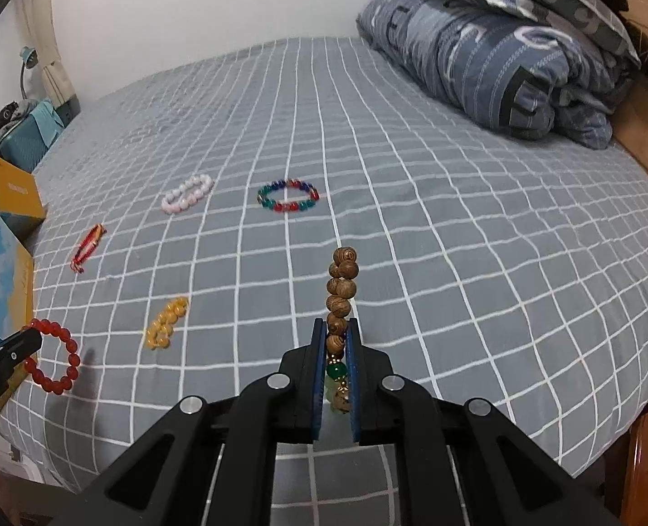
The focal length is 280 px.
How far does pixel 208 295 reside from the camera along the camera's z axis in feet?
0.788

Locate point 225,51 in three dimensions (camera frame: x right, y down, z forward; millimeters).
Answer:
(-424, -874, 861)

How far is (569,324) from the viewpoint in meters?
0.178

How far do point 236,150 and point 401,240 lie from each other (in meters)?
0.312

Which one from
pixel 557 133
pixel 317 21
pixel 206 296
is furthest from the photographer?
pixel 317 21

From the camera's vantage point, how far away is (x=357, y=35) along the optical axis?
87.0 centimetres

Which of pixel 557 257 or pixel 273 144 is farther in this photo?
pixel 273 144

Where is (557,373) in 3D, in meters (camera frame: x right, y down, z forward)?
(0.190, 0.093, 0.155)

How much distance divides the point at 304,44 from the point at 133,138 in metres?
0.708

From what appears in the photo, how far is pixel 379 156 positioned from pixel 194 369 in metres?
0.328

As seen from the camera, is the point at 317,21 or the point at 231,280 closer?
the point at 231,280

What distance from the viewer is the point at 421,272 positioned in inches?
9.31

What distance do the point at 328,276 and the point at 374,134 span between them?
0.919ft

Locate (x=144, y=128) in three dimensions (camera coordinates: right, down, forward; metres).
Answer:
(-0.497, -0.362, 0.585)

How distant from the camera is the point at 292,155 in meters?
0.380

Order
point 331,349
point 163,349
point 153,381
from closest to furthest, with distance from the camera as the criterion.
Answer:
point 331,349, point 153,381, point 163,349

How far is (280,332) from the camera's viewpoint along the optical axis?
214 mm

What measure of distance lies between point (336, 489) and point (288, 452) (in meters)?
0.041

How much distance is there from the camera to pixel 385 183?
1.023 feet

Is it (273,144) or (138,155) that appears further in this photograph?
(138,155)

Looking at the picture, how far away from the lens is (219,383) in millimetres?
188

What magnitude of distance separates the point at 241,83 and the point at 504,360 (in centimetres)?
89.8

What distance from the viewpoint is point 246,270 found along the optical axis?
0.835 feet
